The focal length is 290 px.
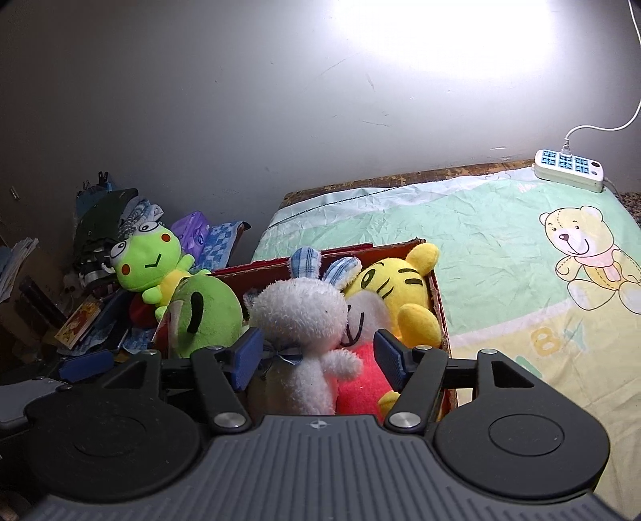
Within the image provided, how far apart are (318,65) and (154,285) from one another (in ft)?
1.809

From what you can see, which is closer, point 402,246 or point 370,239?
point 402,246

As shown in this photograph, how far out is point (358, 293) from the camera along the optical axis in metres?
0.264

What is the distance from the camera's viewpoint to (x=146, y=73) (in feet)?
1.861

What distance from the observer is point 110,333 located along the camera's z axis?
554mm

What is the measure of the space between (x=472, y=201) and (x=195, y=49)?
2.286ft

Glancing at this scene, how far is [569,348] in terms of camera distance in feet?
0.833

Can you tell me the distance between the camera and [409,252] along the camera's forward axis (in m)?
0.289

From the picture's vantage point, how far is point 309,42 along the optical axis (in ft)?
1.652

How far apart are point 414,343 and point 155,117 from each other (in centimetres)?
82.0

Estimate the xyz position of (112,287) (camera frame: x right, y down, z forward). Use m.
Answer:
(-0.532, 0.069, 0.632)

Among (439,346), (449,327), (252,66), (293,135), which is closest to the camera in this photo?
(439,346)

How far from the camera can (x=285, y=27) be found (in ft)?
1.586

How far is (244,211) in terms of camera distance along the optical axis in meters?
0.829

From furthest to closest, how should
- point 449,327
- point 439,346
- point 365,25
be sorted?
point 365,25 → point 449,327 → point 439,346

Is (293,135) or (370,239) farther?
(293,135)

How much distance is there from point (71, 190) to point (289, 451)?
132.4 cm

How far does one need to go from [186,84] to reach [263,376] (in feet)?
2.264

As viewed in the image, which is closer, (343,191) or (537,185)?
(537,185)

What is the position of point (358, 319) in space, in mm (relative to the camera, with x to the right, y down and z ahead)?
(32, 49, 244)

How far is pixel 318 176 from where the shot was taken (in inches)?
28.46

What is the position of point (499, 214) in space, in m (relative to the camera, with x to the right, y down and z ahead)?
(0.322, -0.083, 0.462)

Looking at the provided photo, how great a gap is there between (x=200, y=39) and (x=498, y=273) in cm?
76.2
